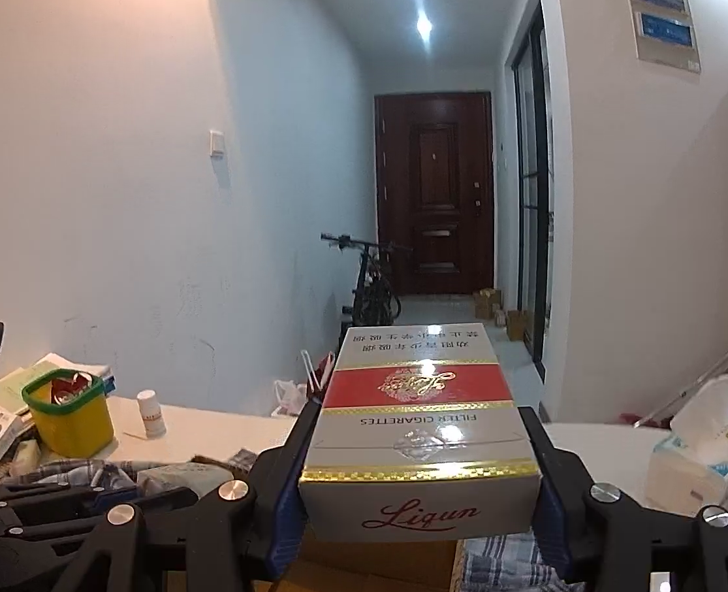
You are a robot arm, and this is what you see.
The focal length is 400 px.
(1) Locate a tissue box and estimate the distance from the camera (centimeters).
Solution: (707, 451), 24cm
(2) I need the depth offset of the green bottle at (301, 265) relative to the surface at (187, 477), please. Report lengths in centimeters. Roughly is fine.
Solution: No green bottle in view.
